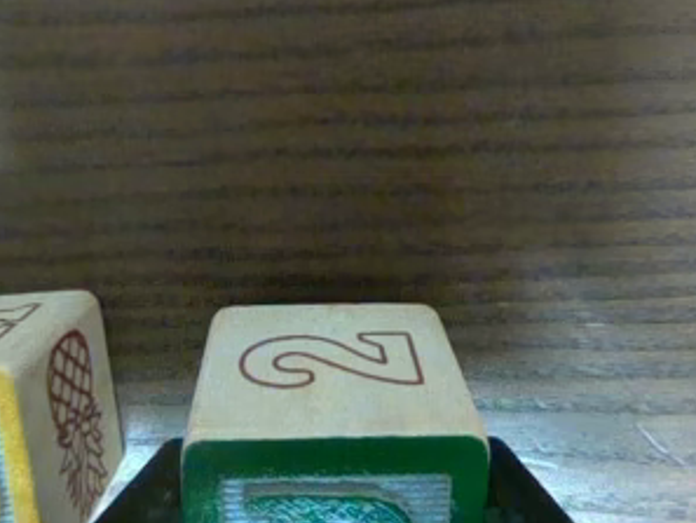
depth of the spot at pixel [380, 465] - 7 centimetres
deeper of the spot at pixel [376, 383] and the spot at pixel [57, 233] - The spot at pixel [57, 233]
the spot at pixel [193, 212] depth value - 11 centimetres
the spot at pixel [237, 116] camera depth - 10 centimetres
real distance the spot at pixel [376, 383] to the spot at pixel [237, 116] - 4 centimetres
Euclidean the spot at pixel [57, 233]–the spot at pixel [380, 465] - 6 centimetres
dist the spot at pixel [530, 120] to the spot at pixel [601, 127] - 1 centimetre
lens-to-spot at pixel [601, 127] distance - 11 centimetres
